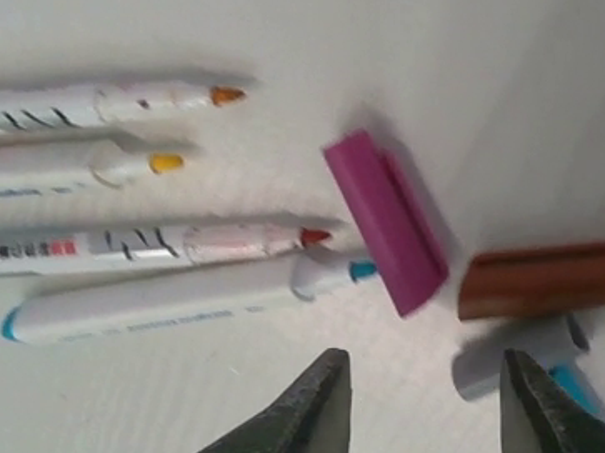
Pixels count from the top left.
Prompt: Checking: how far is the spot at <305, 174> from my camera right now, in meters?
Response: The spot at <305, 174> sits about 0.172 meters away.

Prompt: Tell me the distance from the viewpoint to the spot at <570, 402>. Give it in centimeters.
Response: 10.4 centimeters or so.

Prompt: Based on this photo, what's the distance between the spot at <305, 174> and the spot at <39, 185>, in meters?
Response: Best guess: 0.071 meters.

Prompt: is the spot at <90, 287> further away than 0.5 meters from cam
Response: No

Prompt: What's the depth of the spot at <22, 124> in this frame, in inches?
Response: Roughly 7.6 inches.

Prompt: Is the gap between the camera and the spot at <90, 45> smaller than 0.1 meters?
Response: No

